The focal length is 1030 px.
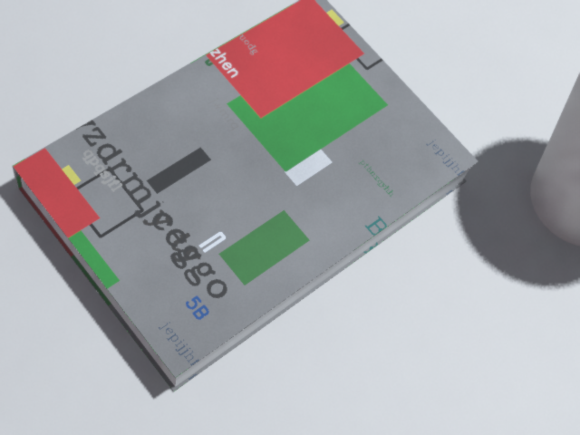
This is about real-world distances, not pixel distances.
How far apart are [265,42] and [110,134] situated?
0.339ft

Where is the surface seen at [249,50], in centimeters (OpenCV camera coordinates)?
(-2.2, -9.2, 56.3)

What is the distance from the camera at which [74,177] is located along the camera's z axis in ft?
1.690

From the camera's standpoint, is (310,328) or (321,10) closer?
(310,328)

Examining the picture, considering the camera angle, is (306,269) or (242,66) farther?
(242,66)

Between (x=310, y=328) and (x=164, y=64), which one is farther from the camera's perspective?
(x=164, y=64)

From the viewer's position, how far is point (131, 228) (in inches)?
19.95

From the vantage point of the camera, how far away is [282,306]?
51.7 cm

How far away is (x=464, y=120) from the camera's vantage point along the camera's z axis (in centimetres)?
58.9

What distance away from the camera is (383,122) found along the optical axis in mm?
554

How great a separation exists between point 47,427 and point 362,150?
212mm

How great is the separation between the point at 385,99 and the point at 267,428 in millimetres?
189

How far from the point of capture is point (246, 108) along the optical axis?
1.792ft

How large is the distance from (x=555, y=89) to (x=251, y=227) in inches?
8.46

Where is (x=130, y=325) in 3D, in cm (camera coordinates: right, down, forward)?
(-7.9, 5.3, 50.5)

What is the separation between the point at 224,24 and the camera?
23.50 inches

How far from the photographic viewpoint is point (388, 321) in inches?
20.81

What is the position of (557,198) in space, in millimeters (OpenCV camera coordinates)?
(140, -10, 537)

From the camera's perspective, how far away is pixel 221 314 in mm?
493

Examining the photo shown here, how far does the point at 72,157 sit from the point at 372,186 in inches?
6.06

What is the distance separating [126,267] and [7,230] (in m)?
0.072
